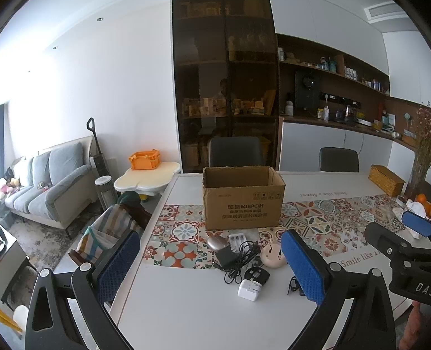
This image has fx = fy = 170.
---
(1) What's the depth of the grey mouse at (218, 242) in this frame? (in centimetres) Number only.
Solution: 43.0
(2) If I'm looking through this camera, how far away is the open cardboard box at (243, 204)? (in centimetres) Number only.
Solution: 46.6
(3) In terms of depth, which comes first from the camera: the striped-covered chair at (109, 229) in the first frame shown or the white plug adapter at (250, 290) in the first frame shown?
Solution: white plug adapter
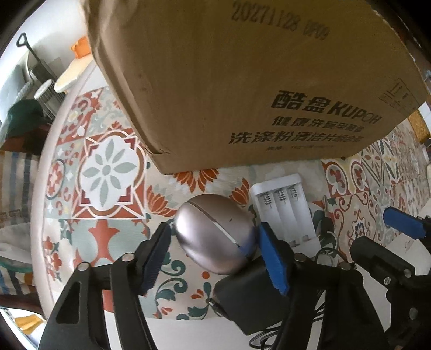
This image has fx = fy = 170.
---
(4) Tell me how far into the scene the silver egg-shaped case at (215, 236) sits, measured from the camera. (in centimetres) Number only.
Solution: 10.1
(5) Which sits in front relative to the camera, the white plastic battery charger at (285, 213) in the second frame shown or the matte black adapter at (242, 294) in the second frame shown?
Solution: matte black adapter
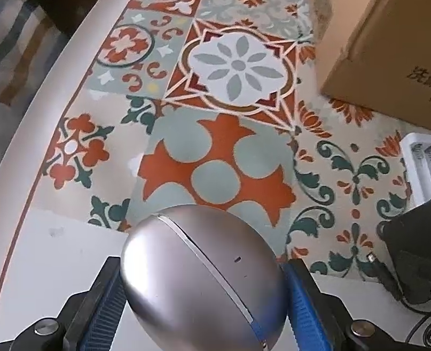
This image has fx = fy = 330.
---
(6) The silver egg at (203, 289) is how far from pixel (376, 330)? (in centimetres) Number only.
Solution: 5.2
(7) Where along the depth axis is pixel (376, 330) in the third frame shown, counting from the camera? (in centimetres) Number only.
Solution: 7.3
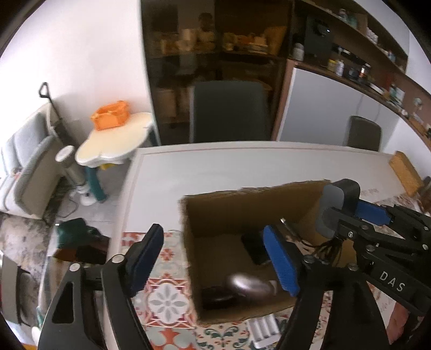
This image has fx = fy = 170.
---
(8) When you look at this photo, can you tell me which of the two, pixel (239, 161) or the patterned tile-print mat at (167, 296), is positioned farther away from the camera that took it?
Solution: pixel (239, 161)
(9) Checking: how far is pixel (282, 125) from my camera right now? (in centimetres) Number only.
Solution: 97.3
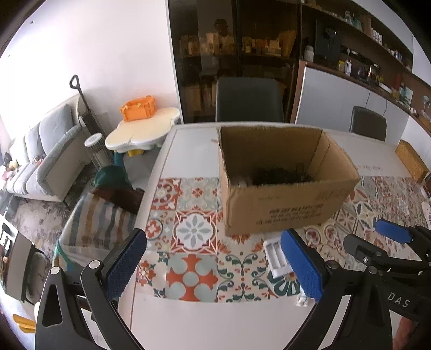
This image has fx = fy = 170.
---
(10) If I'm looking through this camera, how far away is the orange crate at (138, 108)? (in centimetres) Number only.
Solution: 119.1
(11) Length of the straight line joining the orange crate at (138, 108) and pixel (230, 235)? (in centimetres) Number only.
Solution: 132.6
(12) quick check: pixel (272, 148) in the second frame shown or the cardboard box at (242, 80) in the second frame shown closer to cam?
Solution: cardboard box at (242, 80) in the second frame shown
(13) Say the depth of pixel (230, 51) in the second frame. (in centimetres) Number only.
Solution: 3.9
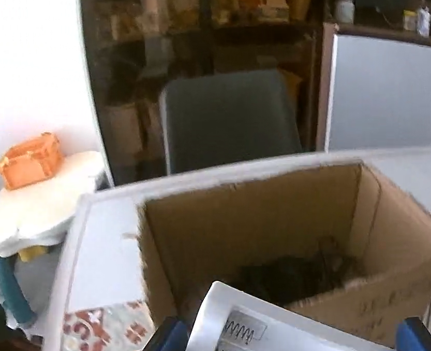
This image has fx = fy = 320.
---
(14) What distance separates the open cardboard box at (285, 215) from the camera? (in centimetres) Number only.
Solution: 32.1
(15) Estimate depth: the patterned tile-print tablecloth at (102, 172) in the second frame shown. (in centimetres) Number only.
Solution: 13.9
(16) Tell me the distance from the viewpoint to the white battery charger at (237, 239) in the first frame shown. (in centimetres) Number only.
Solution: 46.5
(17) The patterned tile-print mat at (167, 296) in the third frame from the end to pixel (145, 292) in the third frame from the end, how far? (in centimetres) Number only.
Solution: 4.3
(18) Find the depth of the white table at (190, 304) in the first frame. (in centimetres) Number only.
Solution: 28.9
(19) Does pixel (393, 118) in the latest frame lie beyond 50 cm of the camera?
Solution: Yes.
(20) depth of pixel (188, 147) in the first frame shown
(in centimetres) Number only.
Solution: 149.6
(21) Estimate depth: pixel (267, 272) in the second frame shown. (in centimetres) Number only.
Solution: 9.0
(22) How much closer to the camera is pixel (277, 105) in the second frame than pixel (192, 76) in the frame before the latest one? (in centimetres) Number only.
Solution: 92.1
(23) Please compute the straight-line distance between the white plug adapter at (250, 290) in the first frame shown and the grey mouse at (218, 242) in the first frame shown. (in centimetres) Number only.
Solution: 17.0
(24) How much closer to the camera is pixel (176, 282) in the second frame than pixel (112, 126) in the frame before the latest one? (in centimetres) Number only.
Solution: 140.6
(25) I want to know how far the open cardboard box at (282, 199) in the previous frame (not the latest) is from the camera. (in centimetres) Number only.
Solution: 21.3
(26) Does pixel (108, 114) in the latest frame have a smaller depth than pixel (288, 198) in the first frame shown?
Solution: No.
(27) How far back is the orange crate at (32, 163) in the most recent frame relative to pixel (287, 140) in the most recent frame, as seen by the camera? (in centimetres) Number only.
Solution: 31.3
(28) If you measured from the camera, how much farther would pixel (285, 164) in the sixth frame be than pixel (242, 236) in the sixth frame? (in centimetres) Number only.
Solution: 30.2
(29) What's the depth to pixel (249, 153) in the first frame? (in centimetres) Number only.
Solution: 117.6
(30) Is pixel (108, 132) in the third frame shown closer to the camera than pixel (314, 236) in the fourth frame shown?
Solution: Yes.
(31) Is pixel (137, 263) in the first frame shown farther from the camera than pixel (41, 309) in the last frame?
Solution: No.
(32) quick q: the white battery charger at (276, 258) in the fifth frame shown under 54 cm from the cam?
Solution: Yes.
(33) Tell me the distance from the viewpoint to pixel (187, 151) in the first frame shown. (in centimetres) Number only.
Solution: 151.1
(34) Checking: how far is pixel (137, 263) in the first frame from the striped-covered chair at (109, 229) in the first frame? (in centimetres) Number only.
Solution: 16.2
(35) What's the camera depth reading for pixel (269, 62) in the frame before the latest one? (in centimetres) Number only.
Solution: 89.5
